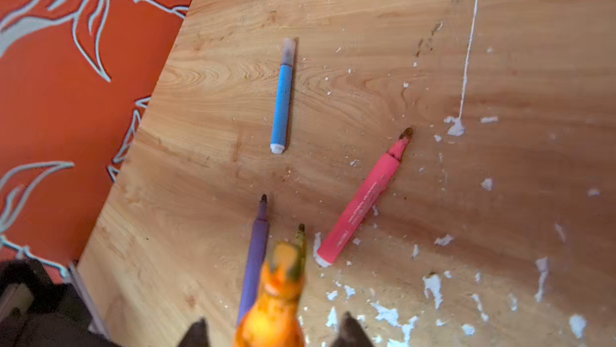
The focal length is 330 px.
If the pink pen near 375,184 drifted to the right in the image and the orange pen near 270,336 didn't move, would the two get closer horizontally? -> no
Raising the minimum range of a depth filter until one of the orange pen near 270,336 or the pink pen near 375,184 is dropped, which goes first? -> the orange pen
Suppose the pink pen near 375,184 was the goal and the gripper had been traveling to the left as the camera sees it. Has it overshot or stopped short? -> overshot
